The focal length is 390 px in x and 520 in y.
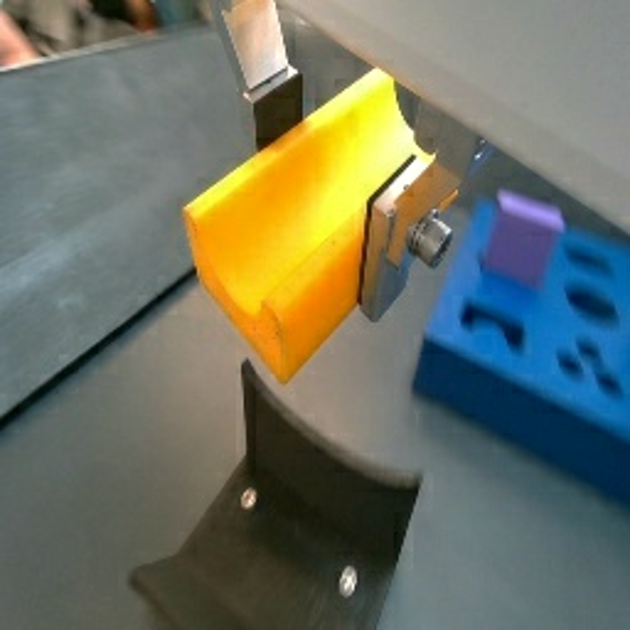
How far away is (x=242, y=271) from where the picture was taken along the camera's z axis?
0.424ft

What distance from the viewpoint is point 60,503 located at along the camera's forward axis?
26.1cm

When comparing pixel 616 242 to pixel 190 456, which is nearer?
pixel 190 456

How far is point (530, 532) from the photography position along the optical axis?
0.266 metres

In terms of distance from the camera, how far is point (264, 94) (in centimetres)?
14.3

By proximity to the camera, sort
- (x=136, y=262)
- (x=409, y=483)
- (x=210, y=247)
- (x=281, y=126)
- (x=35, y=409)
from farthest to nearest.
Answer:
(x=136, y=262), (x=35, y=409), (x=409, y=483), (x=281, y=126), (x=210, y=247)

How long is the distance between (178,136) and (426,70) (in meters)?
0.438

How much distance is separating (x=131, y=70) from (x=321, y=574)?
17.34 inches

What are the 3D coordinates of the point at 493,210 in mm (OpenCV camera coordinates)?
(220, -93, 453)

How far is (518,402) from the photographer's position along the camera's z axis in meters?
0.291

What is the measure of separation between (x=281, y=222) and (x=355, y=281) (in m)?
0.031

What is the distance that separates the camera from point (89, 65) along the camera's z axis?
40.5 cm

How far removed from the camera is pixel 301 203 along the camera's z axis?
0.460ft

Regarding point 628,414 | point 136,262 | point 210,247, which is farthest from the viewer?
point 136,262

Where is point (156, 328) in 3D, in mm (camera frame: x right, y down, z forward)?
(-148, 10, 373)

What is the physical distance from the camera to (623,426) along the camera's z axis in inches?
10.28

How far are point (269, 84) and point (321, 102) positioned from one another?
514 mm

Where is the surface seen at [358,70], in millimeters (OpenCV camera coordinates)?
(76, -277, 576)

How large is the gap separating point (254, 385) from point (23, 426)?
19.8 cm

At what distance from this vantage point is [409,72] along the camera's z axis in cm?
7.4

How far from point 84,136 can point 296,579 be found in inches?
14.44

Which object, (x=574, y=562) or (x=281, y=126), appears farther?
(x=574, y=562)

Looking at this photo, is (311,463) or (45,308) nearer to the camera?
(311,463)
